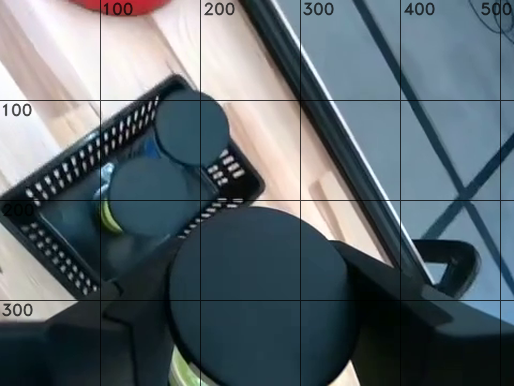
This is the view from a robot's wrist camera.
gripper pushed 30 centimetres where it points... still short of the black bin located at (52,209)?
no
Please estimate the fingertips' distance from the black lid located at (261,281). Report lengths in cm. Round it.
3
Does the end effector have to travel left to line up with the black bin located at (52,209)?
yes
